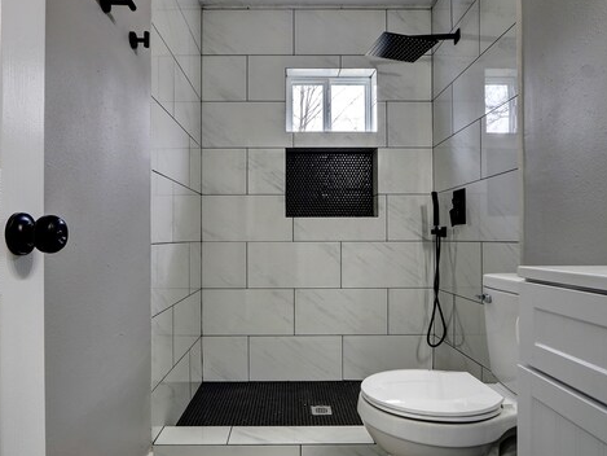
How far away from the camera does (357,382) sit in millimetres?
2501

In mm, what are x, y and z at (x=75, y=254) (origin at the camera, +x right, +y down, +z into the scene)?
(-609, 72, 1074)

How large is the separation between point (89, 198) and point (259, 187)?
145 centimetres

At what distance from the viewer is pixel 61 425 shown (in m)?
0.99

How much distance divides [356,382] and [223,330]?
0.89 metres

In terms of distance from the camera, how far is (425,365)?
99.7 inches

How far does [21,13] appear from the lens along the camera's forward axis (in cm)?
60

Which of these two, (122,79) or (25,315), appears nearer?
(25,315)

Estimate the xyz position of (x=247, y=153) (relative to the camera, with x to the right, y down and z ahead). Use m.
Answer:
(-0.35, -0.46, 2.56)

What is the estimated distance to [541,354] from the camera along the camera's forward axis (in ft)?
2.69

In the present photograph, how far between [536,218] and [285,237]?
4.72 feet

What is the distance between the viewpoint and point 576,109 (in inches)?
51.5

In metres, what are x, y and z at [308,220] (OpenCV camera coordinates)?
(0.03, -0.04, 2.57)

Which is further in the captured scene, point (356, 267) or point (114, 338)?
point (356, 267)

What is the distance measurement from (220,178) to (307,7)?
1.21 meters

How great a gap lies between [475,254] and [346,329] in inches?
37.3

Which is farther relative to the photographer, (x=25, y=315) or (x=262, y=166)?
(x=262, y=166)

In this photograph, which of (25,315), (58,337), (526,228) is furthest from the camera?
(526,228)

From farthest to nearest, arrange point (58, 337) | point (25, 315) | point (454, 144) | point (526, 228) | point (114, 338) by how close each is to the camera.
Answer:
point (454, 144)
point (526, 228)
point (114, 338)
point (58, 337)
point (25, 315)

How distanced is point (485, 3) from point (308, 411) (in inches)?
82.9

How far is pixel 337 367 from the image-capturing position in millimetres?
2533

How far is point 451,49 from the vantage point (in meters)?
2.27

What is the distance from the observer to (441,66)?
95.0 inches
